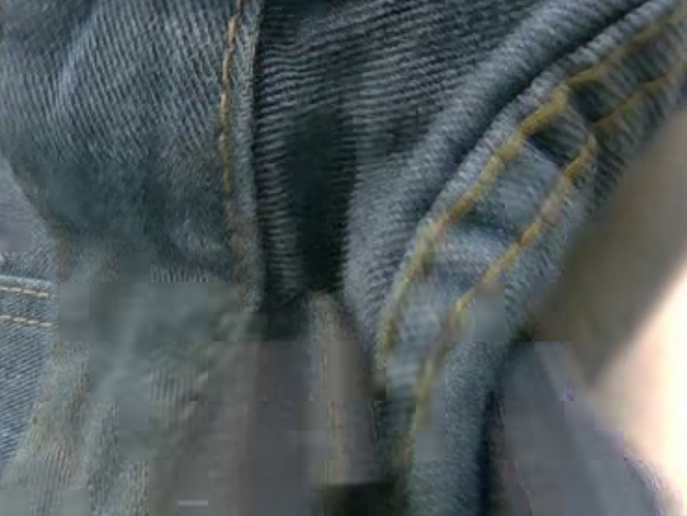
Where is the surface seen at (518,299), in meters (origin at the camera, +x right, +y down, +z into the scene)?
(0.016, 0.004, 0.069)

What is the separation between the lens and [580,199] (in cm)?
7.3

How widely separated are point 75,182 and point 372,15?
44mm

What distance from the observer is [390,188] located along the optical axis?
0.254ft

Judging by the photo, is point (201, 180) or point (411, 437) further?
point (201, 180)

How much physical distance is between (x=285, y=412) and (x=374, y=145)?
0.106 ft

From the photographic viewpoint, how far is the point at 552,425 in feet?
0.203

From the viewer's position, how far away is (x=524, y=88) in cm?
7.3

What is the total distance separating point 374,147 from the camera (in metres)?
0.081

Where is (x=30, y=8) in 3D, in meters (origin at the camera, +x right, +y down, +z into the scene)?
(-0.038, -0.030, 0.088)

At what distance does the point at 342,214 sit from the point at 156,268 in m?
0.031

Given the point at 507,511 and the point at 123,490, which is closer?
the point at 507,511

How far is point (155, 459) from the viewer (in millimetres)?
93

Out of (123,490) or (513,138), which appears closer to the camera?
(513,138)

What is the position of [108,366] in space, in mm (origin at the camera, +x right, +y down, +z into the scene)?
(-34, 16, 104)

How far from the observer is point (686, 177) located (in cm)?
8.3

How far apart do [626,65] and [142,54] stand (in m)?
0.053

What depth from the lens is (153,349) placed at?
0.329 feet

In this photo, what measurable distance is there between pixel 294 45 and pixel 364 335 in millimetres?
33

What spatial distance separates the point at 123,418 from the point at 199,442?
4.2 centimetres

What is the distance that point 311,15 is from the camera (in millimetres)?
80
